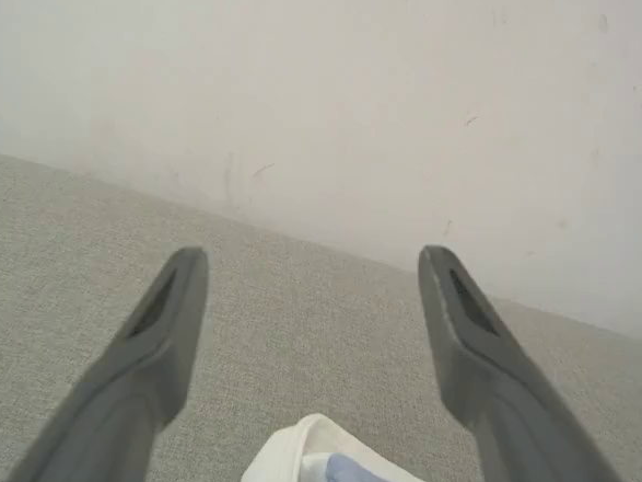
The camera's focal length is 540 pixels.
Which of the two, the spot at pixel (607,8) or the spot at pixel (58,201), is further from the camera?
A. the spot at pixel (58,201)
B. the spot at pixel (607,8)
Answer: B.
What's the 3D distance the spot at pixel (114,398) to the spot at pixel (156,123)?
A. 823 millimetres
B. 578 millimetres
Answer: B.
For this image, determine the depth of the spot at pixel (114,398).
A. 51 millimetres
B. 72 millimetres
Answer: B.
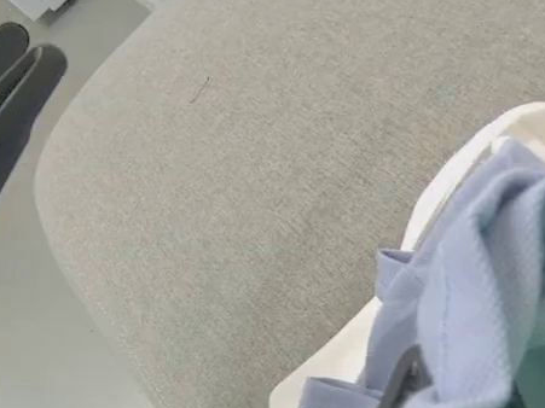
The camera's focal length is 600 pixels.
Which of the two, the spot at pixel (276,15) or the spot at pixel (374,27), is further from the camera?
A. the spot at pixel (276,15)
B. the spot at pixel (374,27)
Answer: A.
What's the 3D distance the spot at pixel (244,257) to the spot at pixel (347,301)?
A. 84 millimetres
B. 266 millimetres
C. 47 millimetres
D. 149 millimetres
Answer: A.
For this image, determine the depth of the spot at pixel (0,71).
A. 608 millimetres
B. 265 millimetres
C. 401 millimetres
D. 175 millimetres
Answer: B.
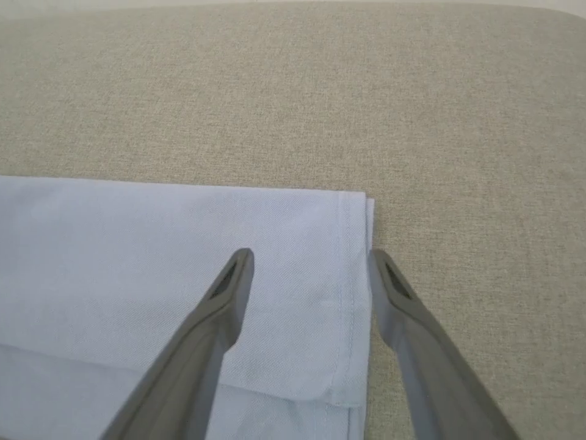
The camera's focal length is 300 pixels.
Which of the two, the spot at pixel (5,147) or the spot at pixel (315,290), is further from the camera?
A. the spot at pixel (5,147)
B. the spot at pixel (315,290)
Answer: A.
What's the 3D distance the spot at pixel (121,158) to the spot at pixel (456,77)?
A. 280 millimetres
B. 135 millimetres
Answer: A.
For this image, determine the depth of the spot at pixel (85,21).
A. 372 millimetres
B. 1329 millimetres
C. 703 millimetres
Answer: A.
